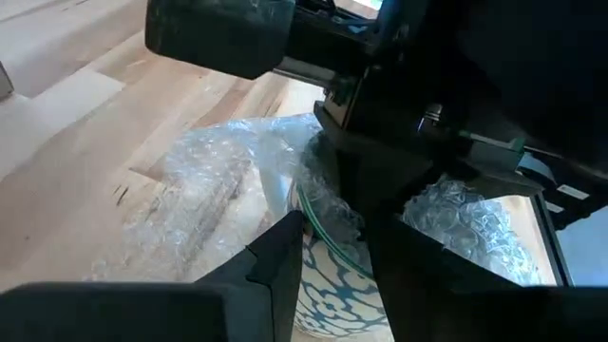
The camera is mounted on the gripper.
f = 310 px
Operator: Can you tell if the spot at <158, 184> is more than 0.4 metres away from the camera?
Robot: No.
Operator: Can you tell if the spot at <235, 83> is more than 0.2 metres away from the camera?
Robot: Yes.
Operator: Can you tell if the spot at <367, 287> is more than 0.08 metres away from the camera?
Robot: Yes.
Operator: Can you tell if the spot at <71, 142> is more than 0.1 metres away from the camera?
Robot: Yes.
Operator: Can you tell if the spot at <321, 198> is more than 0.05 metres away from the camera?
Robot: Yes.
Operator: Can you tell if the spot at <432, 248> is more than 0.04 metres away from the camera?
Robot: Yes.
